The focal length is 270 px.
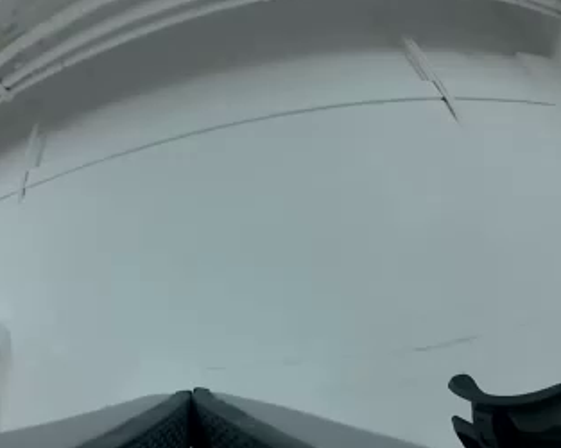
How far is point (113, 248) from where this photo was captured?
40.18 inches

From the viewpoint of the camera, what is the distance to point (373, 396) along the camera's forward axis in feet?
2.68

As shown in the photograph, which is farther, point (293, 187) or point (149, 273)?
point (293, 187)

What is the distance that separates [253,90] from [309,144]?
0.45 m

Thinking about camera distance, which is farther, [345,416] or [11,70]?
[11,70]

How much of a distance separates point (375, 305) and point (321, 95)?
3.269ft

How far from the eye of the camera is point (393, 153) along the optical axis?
1197 mm

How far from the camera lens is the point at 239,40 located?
1582mm

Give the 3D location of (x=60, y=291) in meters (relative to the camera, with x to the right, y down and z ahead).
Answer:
(-0.987, 0.297, 0.931)

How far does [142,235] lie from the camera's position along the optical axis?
1045mm

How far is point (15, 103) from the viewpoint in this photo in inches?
62.34

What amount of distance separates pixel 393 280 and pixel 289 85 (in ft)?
3.45

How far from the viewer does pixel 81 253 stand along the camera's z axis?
1.01m

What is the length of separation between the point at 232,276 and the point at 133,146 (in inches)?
34.60

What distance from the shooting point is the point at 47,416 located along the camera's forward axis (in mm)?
693

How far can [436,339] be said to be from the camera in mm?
892

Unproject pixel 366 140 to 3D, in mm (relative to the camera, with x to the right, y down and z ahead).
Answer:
(387, -366, 1225)

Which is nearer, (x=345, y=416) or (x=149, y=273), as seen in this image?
(x=345, y=416)

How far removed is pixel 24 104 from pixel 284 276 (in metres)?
2.51

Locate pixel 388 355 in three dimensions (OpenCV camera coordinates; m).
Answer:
(0.383, 0.429, 0.873)

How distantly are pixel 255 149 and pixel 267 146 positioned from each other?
0.06m
